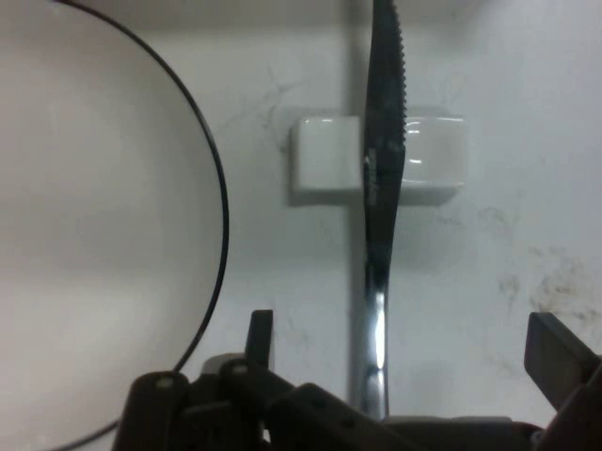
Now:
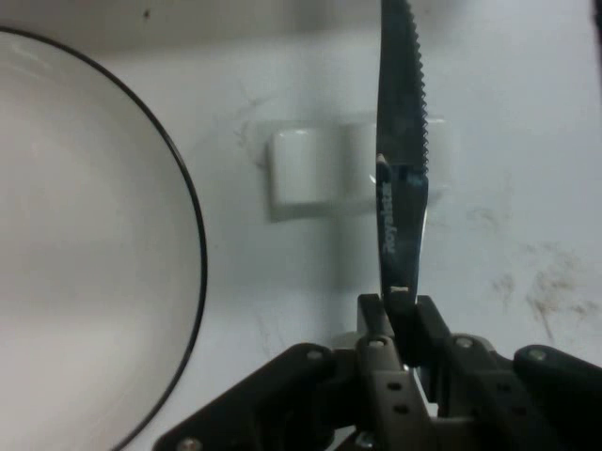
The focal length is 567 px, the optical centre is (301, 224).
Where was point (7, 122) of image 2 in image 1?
[43, 88]
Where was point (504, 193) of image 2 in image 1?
[517, 196]
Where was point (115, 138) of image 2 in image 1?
[145, 112]
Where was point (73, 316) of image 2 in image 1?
[91, 280]
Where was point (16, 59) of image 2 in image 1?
[58, 27]
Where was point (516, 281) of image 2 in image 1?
[522, 282]
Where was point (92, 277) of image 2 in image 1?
[112, 244]
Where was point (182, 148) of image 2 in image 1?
[208, 127]
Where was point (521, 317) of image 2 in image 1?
[523, 317]
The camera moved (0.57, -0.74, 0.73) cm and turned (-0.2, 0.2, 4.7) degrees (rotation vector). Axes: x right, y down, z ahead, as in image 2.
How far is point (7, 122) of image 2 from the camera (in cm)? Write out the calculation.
Match in image 1: (43, 88)
Lens distortion: small
Corrected for the turn = (43, 88) rotated by (0.2, -0.2, -4.7) degrees = (30, 107)
Disparity in x = 30 - 7 = 23 px
Pixels from centre = 30 - 301 = -271 px
Depth = (focal length · move right - pixels from centre · move ahead) / disparity = (567 · 0.57 - (-271) · 0.73) / 23 = (323.19 - (-197.83)) / 23 = 521.02 / 23 = 22.7 cm
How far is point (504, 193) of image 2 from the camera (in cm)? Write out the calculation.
Match in image 1: (517, 196)
Lens distortion: small
Corrected for the turn = (517, 196) rotated by (0.2, -0.2, -4.7) degrees = (512, 177)
Disparity in y = 177 - 193 = -16 px
Pixels from centre = 177 - 224 = -47 px
Depth = (focal length · move down - pixels from centre · move ahead) / disparity = (567 · (-0.74) - (-47) · 0.73) / (-16) = (-419.58 - (-34.31)) / (-16) = -385.27 / (-16) = 24.1 cm
